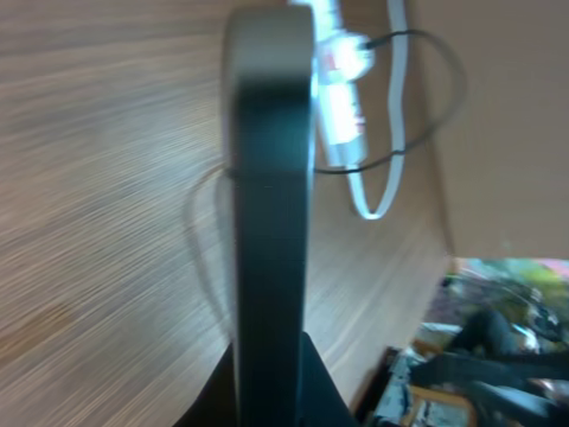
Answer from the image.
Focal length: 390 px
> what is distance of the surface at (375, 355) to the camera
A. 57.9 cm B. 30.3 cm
A
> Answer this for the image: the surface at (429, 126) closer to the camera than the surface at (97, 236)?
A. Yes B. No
B
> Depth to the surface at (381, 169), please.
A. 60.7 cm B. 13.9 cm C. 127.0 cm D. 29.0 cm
A
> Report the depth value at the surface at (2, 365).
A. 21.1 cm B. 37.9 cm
A
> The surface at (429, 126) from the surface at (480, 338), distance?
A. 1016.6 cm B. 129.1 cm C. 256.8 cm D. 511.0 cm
B
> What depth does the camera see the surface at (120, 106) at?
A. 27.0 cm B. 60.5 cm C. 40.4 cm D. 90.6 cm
A
